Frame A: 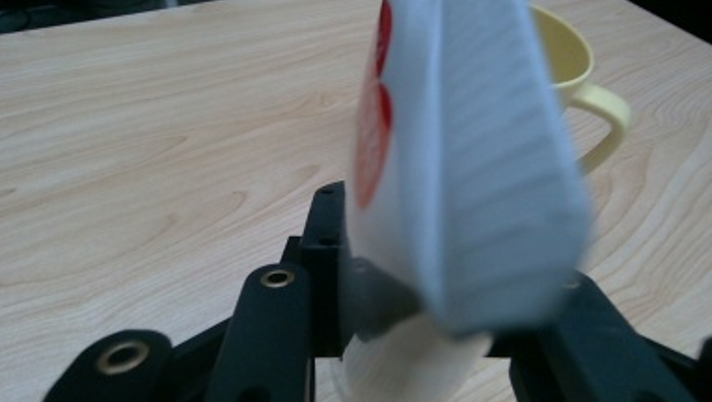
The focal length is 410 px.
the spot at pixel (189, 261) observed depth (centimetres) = 21.6
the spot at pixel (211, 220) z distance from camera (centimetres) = 23.3
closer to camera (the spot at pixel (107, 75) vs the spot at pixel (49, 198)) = spot at pixel (49, 198)
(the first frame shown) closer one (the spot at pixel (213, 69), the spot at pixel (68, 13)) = spot at pixel (213, 69)
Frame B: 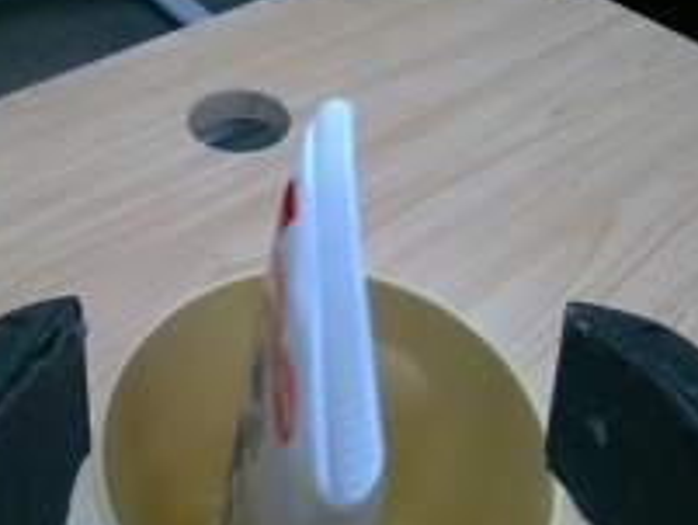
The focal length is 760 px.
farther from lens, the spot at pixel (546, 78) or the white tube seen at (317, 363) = spot at pixel (546, 78)
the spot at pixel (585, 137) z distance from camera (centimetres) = 38.6
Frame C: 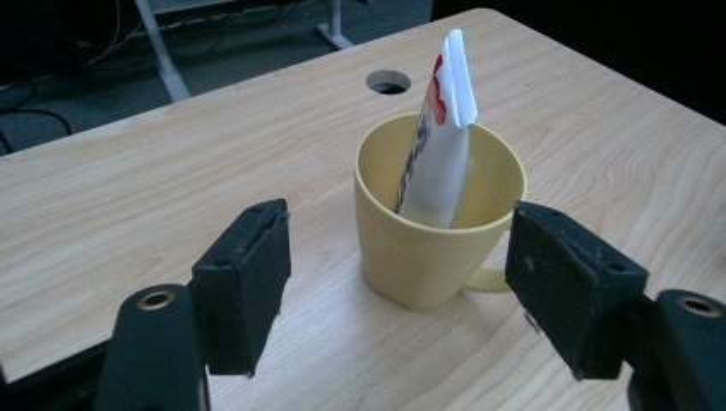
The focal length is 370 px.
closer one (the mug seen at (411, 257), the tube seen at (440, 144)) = tube
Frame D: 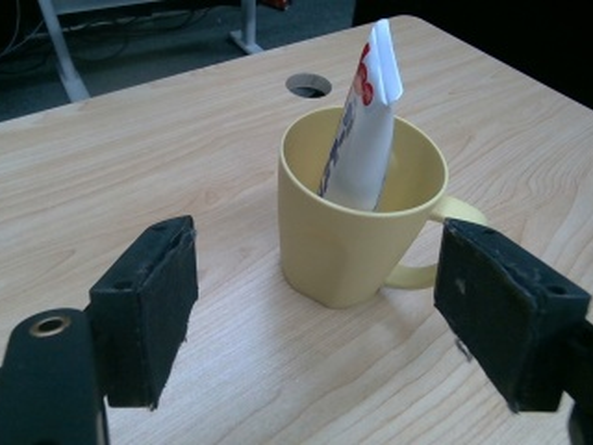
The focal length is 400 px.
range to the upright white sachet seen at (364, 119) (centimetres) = 15.8
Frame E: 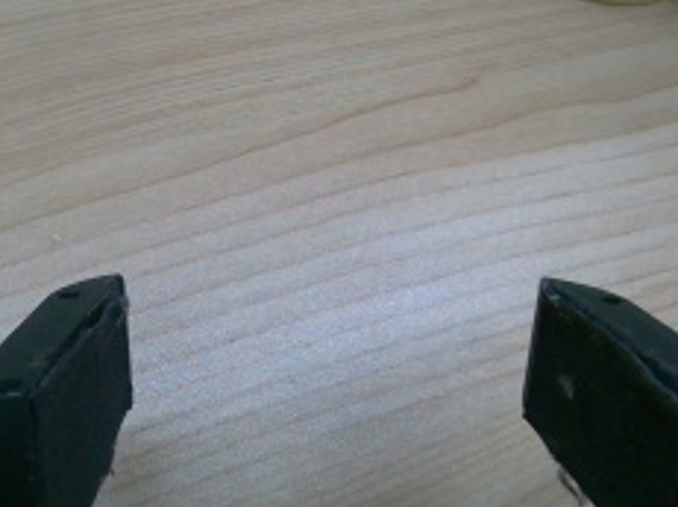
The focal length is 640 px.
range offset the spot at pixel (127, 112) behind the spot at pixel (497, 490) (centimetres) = 3.3
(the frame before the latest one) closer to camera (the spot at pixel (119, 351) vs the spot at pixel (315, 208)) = spot at pixel (119, 351)
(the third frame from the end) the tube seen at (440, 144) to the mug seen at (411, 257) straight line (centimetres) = 6.7
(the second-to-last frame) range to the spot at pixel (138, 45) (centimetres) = 171.2
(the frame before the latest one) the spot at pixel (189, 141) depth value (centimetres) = 35.6
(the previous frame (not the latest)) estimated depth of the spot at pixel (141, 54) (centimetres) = 166.3
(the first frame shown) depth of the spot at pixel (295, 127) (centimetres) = 28.7
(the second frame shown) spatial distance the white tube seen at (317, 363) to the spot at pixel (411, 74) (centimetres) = 34.5
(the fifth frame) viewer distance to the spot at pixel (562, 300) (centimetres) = 9.5
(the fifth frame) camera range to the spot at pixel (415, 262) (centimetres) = 14.7
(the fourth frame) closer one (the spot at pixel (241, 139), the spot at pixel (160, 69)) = spot at pixel (241, 139)
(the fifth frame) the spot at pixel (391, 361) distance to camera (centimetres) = 13.2
